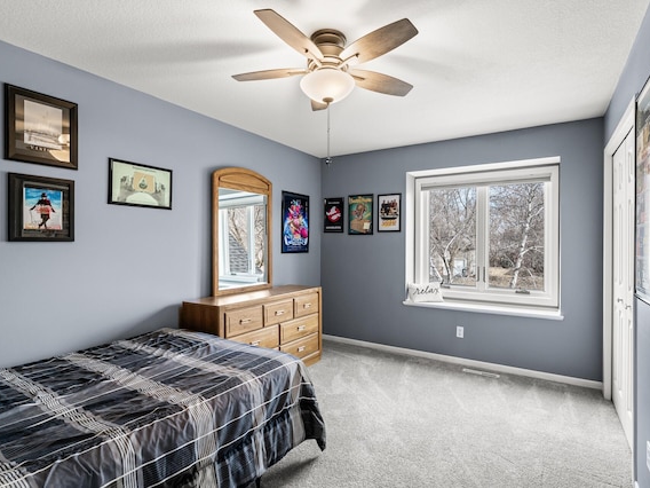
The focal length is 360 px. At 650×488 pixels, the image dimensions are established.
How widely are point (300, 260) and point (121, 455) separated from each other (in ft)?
11.0

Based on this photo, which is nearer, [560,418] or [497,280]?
[560,418]

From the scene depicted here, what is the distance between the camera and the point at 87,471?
1304mm

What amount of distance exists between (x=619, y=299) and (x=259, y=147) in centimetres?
365

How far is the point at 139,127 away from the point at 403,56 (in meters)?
2.11

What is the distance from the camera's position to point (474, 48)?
2.18m

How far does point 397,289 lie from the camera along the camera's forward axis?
4.40 meters

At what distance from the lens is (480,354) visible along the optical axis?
383 centimetres

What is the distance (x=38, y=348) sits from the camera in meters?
2.39

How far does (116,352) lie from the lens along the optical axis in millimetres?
2444

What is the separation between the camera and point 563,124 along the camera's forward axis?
3.42 metres

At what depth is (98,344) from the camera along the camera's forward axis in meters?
2.69

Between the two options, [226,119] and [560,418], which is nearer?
[560,418]

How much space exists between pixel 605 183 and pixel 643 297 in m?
1.78

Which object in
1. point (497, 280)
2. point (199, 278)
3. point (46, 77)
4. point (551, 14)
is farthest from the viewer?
point (497, 280)

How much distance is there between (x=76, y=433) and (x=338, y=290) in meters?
3.61

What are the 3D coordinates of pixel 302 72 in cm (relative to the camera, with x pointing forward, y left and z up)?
(212, 13, 100)

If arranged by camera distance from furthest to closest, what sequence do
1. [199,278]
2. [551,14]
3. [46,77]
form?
[199,278], [46,77], [551,14]

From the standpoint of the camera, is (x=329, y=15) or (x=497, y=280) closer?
(x=329, y=15)

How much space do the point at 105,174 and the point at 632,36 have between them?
349cm

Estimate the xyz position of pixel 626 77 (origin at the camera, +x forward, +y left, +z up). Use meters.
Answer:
(2.27, -1.93, 1.07)

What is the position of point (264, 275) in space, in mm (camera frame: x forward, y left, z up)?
(4103, 671, -354)

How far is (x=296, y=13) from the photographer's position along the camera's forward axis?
1888 millimetres
